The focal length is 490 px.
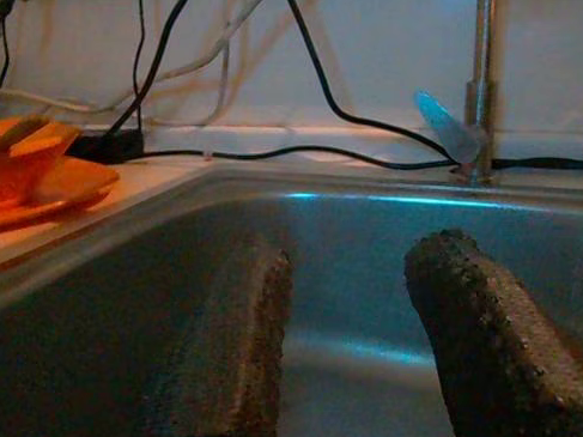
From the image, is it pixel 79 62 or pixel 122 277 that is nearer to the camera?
pixel 122 277

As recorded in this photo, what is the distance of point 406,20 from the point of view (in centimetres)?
42.9

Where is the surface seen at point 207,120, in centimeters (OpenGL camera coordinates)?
(-9.5, 11.3, -56.0)

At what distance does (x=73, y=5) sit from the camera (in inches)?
22.42

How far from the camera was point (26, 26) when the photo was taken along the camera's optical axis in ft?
2.003

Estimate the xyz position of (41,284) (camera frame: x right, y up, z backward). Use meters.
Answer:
(-0.148, -0.039, -0.295)

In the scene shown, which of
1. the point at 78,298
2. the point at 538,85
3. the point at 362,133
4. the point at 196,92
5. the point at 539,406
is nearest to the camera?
the point at 539,406

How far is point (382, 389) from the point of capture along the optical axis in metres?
0.405

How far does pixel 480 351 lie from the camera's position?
7.0 cm

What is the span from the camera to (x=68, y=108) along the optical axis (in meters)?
0.615

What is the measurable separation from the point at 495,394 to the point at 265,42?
0.484 meters

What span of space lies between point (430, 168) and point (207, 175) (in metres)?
0.216

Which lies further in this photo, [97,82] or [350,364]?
[97,82]

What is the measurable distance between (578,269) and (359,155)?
8.72 inches

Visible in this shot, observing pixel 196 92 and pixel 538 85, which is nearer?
pixel 538 85

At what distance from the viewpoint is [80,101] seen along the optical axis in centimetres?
61.1

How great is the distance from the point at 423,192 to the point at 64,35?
470mm

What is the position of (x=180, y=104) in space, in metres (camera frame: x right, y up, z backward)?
(-0.128, 0.131, -0.565)

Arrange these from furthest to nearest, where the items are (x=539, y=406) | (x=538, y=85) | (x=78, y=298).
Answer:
1. (x=538, y=85)
2. (x=78, y=298)
3. (x=539, y=406)

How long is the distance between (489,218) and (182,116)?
0.365 meters

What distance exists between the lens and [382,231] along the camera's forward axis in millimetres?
410

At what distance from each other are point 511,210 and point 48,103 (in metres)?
0.562

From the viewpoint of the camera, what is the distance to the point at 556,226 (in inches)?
13.82
